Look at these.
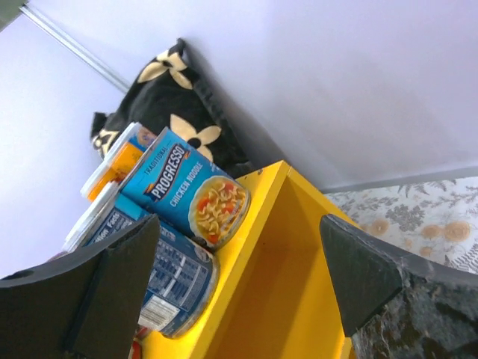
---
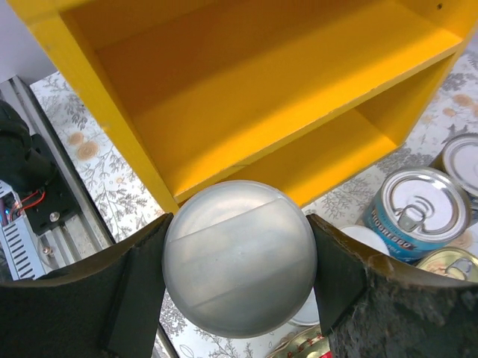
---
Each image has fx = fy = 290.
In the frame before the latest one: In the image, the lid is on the left.
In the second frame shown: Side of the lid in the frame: right.
